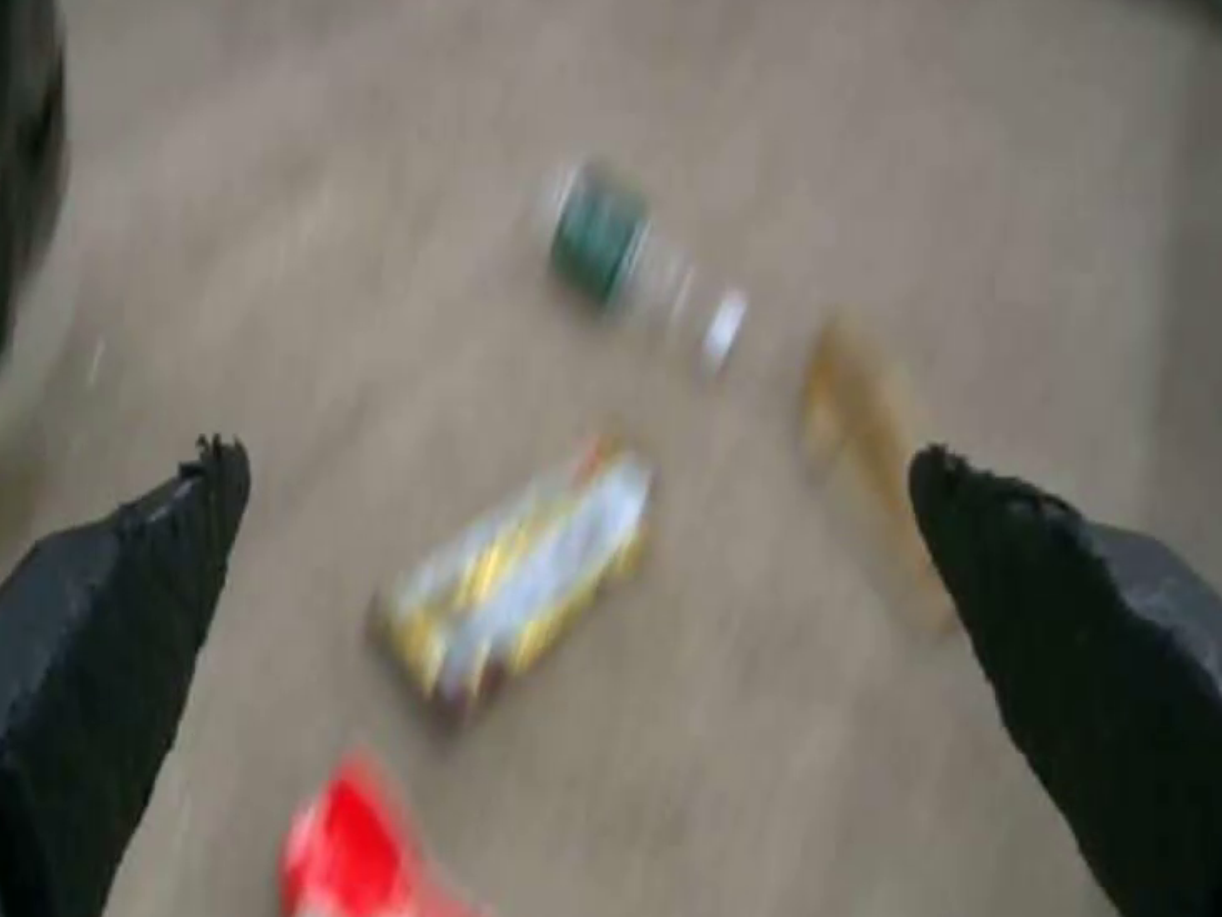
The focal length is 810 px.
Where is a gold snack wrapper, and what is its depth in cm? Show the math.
Position in the image: (467, 621)
Opposite edges: (403, 665), (651, 488)
Apparent span = √((651 − 403)² + (665 − 488)²) = 305 px
Actual span ≈ 17.5 cm
Distance from the camera = focal length × actual span ÷ apparent span = 810 × 17.5 ÷ 305 = 46.5 cm
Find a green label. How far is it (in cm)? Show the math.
Position in the image: (607, 212)
Opposite edges: (559, 220), (633, 250)
Apparent span = √((633 − 559)² + (250 − 220)²) = 80 px
Actual span ≈ 5.8 cm
Distance from the camera = focal length × actual span ÷ apparent span = 810 × 5.8 ÷ 80 = 58.7 cm
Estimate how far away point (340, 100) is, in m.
0.670
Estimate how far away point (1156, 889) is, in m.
0.082
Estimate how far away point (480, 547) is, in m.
0.456
